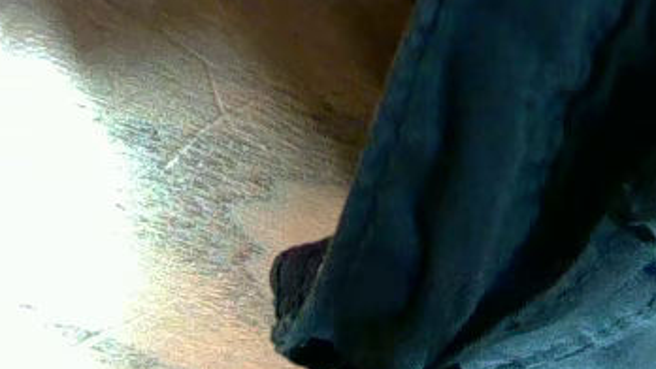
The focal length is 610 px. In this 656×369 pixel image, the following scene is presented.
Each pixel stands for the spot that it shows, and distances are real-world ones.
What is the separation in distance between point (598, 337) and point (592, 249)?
2.8 centimetres

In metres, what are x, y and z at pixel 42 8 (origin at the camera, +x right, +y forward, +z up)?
(-0.033, 0.074, 0.021)

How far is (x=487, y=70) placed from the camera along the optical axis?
0.088m

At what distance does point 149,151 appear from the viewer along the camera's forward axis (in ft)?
0.295

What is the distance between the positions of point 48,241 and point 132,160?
0.019 metres

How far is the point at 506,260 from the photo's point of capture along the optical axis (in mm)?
108

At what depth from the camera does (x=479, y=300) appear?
0.356 ft

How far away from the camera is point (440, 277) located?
10.1cm

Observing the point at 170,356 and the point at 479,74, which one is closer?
the point at 479,74

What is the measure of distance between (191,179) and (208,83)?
1.7cm

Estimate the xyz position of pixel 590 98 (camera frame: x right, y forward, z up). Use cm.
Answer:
(4.3, 9.5, 1.4)

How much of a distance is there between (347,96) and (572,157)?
4.1 cm

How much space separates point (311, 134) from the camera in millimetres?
94

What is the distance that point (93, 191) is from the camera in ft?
0.302

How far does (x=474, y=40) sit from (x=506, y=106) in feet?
0.042

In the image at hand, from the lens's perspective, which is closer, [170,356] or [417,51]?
[417,51]

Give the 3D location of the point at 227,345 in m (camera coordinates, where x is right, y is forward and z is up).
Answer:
(-0.019, 0.122, -0.031)

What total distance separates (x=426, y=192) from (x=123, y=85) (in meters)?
0.046

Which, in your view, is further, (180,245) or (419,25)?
(180,245)

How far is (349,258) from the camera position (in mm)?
93

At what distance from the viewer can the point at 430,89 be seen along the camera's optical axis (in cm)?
8.8
